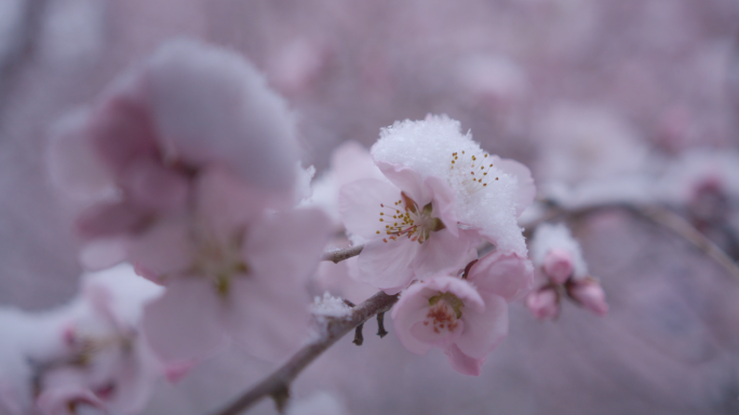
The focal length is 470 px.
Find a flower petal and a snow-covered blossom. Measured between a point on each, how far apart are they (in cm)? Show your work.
Flower petal: pixel (267, 315), depth ≈ 7.8 cm
Snow-covered blossom: pixel (197, 199), depth ≈ 7.3 cm
Offset in the image plane ≈ 2.1 cm
Depth offset = 7.8 - 7.3 = 0.5 cm
Distance = sqrt(offset in the image plane^2 + depth offset^2) = sqrt(2.1^2 + 0.5^2) = 2.2 cm
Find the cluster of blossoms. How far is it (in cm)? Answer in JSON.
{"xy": [442, 237], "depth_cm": 9.8}
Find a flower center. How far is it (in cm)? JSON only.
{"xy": [408, 221], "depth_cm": 10.7}
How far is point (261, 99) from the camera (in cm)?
7.0
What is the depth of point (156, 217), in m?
0.073
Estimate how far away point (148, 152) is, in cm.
7.0
